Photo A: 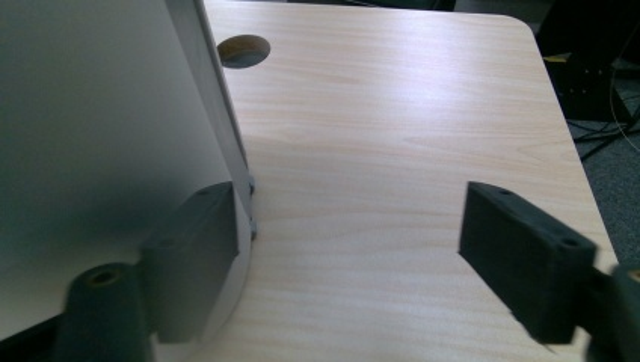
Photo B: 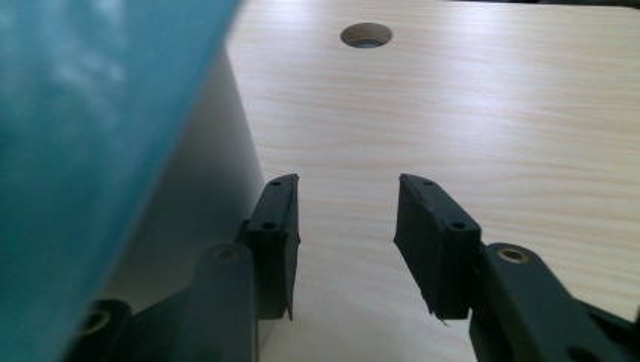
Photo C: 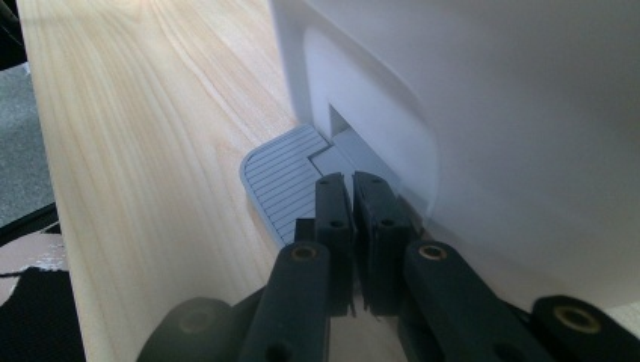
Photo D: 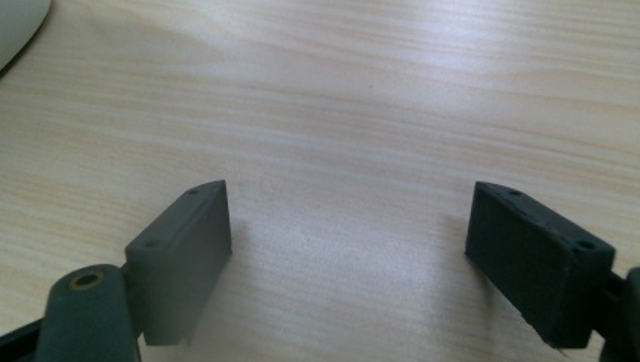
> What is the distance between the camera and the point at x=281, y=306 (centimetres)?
About 9.8 cm
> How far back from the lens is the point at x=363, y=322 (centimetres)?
About 9.6 cm
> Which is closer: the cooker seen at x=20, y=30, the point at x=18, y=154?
The point at x=18, y=154
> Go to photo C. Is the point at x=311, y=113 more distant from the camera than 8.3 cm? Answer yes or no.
Yes
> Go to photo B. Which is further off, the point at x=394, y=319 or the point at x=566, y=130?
The point at x=566, y=130
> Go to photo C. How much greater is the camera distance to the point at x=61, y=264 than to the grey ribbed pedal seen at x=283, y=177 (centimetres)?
About 10.5 cm
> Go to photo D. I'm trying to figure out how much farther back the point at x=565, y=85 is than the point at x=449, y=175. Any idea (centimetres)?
About 2.1 cm
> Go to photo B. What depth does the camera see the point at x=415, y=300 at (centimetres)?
About 15.6 cm
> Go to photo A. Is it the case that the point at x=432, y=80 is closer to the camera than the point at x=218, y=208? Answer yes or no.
No
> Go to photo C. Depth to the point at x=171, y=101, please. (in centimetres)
About 17.8 cm
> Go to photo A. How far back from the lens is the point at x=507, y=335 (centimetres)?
About 15.3 cm
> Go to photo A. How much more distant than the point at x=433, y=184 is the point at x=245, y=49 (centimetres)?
About 9.2 cm
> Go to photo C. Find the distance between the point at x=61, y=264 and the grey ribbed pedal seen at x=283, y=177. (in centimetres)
About 20.8 cm
